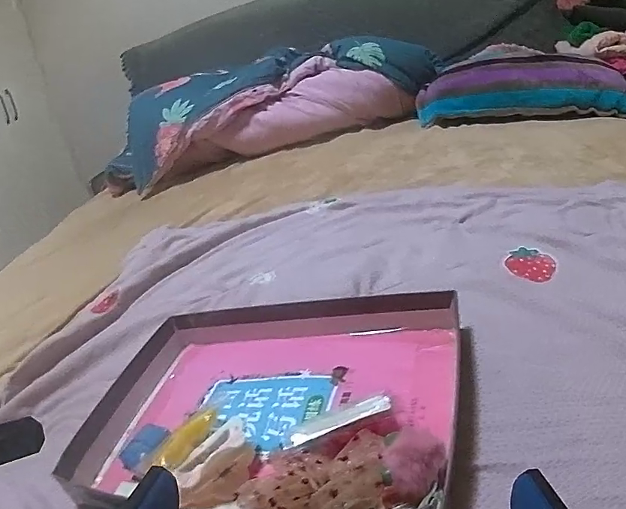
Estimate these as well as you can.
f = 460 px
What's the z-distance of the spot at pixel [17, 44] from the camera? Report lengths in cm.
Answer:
227.1
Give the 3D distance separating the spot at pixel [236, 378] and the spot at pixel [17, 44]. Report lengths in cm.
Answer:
300.9
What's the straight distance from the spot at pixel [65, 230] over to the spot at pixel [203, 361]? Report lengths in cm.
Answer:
123.8
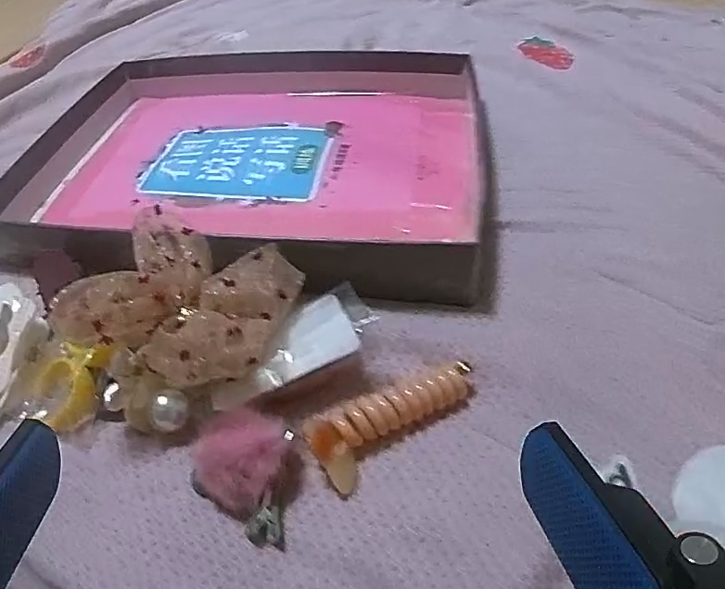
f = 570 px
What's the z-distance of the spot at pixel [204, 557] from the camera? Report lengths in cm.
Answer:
19.7
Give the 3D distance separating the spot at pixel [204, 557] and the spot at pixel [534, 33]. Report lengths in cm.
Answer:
53.4
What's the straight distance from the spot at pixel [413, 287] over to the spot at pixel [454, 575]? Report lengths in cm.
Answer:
13.8
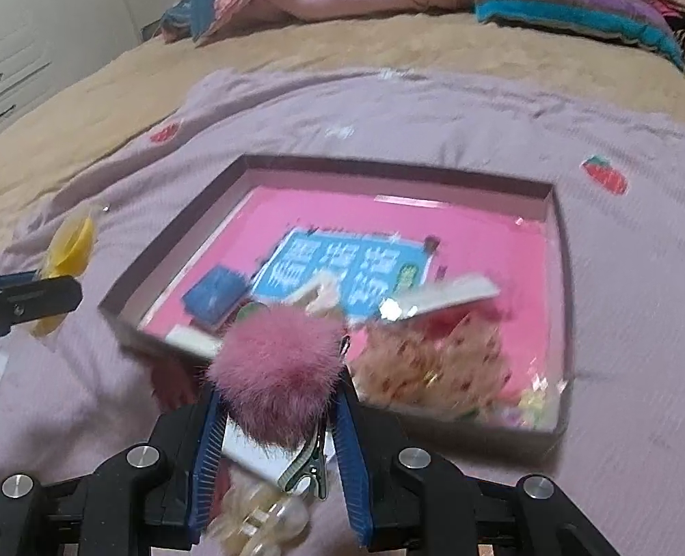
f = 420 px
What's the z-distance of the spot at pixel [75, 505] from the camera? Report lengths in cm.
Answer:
5.9
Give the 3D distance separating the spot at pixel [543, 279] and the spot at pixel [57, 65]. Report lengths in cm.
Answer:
262.5
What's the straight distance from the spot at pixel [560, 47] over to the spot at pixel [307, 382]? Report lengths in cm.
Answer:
100.5
